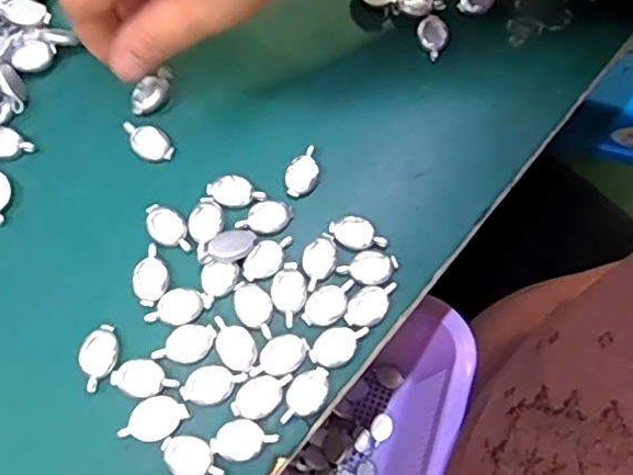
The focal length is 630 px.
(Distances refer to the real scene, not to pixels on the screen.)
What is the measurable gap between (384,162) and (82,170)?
0.415 ft

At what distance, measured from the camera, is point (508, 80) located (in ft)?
0.93

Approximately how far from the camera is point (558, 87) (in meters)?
0.29

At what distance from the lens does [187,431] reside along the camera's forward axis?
0.741 feet

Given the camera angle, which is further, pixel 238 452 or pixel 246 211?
pixel 246 211

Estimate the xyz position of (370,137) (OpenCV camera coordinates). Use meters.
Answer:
(0.023, -0.044, 0.272)

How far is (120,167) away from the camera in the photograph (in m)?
0.26

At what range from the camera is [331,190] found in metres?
0.26

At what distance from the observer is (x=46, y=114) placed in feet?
0.85

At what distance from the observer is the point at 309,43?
0.28 meters

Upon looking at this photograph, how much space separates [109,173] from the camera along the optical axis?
0.836 ft

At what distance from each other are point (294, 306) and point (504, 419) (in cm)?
10.6

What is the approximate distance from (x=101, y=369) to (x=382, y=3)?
197 millimetres

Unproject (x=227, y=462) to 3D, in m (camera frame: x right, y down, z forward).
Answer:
(-0.031, 0.079, 0.225)

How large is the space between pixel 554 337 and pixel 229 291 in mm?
139

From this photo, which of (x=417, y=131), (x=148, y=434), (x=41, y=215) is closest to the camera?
(x=148, y=434)

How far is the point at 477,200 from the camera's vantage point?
26.6cm

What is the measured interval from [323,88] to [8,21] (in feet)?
0.46

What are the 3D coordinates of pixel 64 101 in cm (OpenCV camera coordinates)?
(-10.8, -5.8, 26.2)

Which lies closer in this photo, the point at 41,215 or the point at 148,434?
the point at 148,434

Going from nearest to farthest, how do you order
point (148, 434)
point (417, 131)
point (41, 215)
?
1. point (148, 434)
2. point (41, 215)
3. point (417, 131)

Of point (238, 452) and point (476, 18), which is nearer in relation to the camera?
point (238, 452)
